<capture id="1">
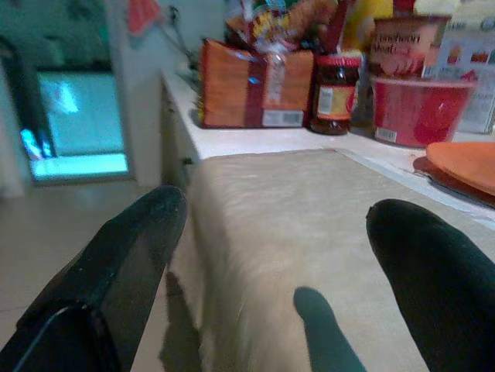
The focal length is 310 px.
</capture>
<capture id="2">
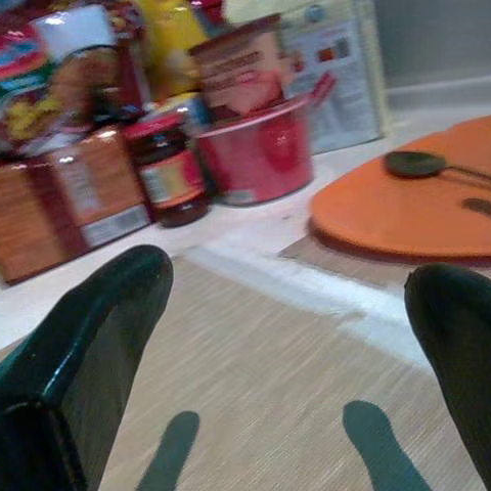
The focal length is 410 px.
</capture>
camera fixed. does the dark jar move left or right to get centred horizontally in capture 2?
right
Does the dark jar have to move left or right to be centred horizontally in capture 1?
left
